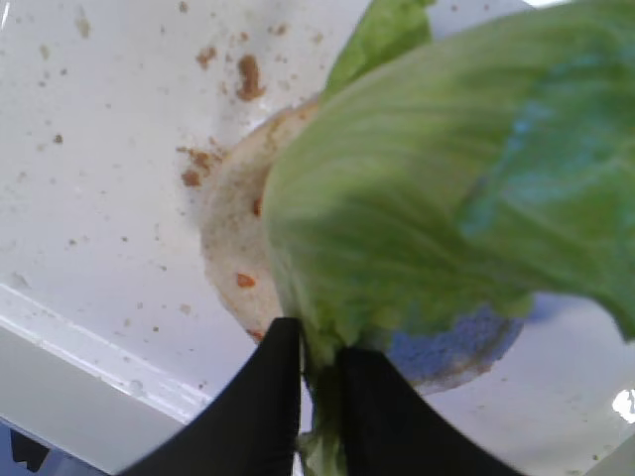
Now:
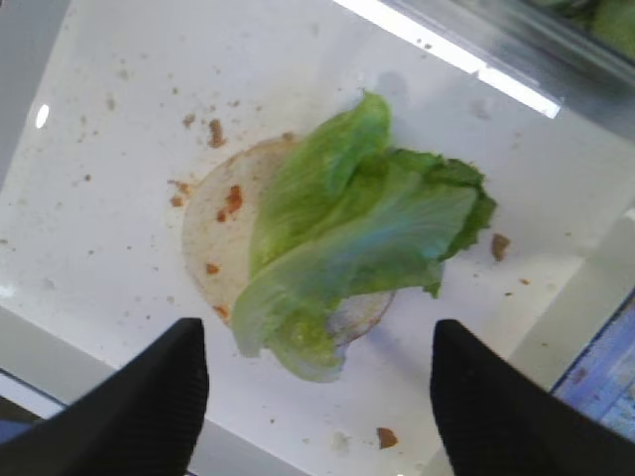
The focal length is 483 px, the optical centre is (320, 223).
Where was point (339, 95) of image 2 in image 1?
[455, 17]
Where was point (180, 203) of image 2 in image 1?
[195, 181]
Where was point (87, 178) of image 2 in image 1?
[58, 139]
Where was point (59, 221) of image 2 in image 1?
[24, 200]
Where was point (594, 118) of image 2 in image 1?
out of view
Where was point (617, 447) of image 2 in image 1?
on the gripper
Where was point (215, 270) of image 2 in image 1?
[250, 283]
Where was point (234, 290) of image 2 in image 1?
[275, 309]
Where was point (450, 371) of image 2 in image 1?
on the gripper
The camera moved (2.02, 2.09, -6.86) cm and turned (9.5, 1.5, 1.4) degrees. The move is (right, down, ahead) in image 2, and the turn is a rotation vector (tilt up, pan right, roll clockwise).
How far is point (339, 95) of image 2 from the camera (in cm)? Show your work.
Match in image 1: (455, 17)
Lens distortion: small
With the camera's turn undone = (455, 17) rotated by (-9.5, -1.5, -1.4) degrees = (431, 104)
Parallax in x = 431 - 339 = 92 px
Pixels from centre = 431 - 320 = 111 px
Depth = (focal length × move right - pixels from centre × move ahead) / parallax = (483 × 2.02 - 111 × (-6.86)) / 92 = (975.66 - (-761.46)) / 92 = 1737.12 / 92 = 18.9 cm
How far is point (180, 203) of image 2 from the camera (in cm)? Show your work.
Match in image 1: (195, 181)
Lens distortion: small
With the camera's turn undone = (195, 181) rotated by (-9.5, -1.5, -1.4) degrees = (181, 265)
Parallax in y = 265 - 203 = 62 px
Pixels from centre = 265 - 223 = 42 px
Depth = (focal length × move down - pixels from centre × move ahead) / parallax = (483 × 2.09 - 42 × (-6.86)) / 62 = (1009.47 - (-288.12)) / 62 = 1297.59 / 62 = 20.9 cm
